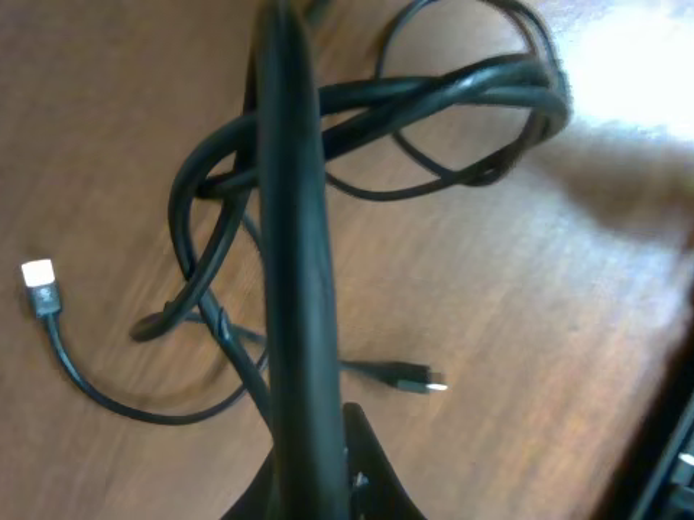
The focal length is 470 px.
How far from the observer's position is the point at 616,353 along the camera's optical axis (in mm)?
334

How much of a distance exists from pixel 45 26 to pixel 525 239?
1.052ft

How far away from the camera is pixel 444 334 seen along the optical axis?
0.31 meters

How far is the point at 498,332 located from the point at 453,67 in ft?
0.58

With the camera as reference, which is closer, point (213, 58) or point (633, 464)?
point (213, 58)

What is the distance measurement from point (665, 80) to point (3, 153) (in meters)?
0.43

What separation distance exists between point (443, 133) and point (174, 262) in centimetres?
18.7

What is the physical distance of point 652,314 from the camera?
1.102 ft

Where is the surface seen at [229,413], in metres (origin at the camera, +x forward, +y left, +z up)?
(0.295, 0.075, -0.097)

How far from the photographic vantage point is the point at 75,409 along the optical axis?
28.1 cm

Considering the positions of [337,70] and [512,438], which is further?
[512,438]

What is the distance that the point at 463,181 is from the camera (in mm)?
305

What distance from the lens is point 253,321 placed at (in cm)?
29.3

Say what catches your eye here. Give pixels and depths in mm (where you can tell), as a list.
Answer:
- cables (372, 123)
- table (49, 117): 267 mm
- white plug (38, 272): 271 mm
- small connector (425, 382): 310 mm

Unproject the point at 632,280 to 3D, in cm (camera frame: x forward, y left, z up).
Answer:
(33.1, -20.0, -1.5)

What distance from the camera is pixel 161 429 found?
289 millimetres

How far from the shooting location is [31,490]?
0.28 m
